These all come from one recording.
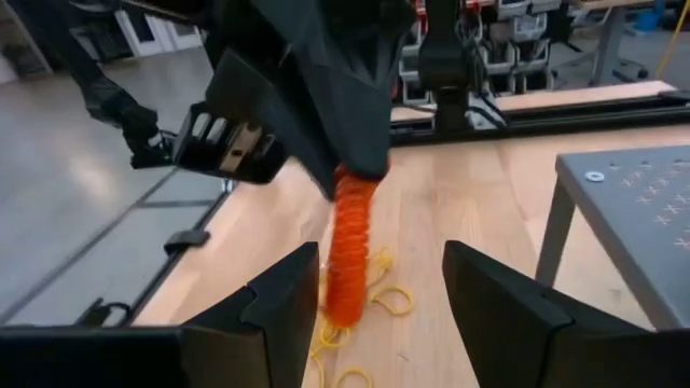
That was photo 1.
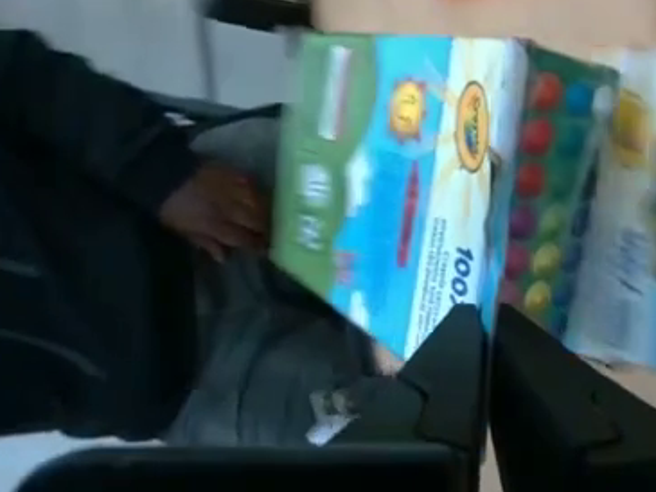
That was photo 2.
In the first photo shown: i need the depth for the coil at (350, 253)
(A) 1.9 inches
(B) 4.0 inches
B
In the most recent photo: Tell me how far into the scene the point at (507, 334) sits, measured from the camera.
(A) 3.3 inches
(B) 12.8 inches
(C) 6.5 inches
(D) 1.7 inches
A
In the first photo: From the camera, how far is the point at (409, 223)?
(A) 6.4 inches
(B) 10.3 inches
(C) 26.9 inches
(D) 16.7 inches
D
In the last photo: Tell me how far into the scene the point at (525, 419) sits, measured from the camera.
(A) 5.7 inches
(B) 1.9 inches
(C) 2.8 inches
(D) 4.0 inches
C
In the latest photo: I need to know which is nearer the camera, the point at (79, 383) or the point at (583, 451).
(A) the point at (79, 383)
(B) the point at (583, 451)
B
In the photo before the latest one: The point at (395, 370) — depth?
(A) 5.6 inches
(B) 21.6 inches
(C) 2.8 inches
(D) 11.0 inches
D
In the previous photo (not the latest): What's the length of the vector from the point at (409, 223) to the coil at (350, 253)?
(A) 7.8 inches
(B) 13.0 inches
B
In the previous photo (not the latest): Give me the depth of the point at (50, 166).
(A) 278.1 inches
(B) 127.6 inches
B
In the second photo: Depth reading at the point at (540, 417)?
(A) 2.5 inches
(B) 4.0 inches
A
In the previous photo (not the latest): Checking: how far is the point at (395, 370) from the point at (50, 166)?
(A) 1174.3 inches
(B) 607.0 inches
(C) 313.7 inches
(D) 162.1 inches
D
